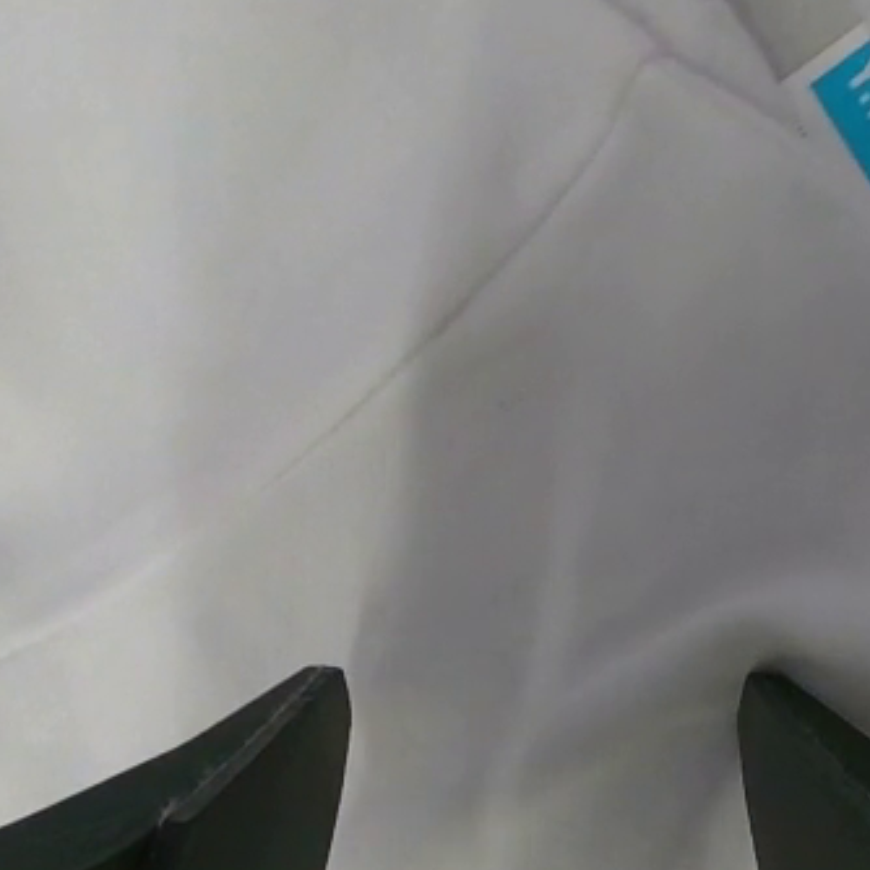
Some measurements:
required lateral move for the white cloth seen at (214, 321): Left.
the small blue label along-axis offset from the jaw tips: 5.3 cm.
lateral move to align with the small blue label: 4.1 cm right.
